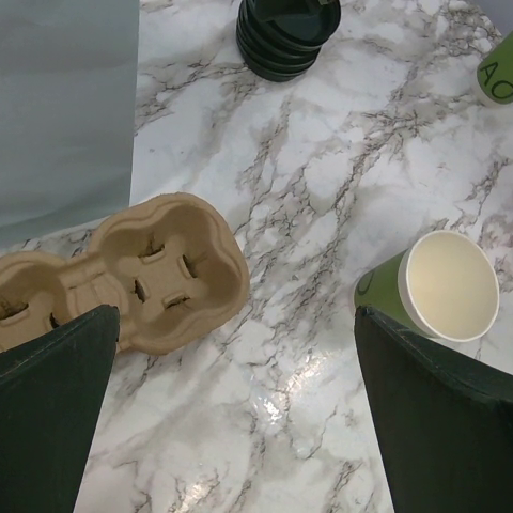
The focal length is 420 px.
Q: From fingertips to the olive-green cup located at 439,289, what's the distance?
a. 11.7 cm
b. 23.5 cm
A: b
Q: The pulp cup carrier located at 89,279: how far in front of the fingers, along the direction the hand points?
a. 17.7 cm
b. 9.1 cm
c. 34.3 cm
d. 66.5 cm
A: b
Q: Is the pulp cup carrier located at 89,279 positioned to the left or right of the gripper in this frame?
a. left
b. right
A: a
